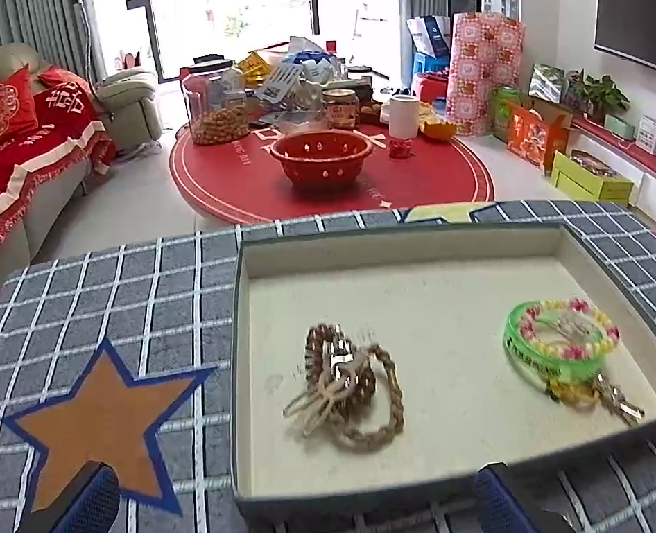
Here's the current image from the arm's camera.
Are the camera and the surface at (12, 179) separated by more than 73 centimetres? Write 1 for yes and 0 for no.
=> 1
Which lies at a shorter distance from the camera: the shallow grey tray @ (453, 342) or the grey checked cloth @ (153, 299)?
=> The shallow grey tray.
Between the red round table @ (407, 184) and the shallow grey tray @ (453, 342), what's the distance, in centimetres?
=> 55.2 centimetres.
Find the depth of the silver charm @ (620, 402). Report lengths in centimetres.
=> 22.3 centimetres.
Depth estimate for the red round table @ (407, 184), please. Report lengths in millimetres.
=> 787 millimetres.
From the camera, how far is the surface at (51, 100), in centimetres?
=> 160.9 centimetres.
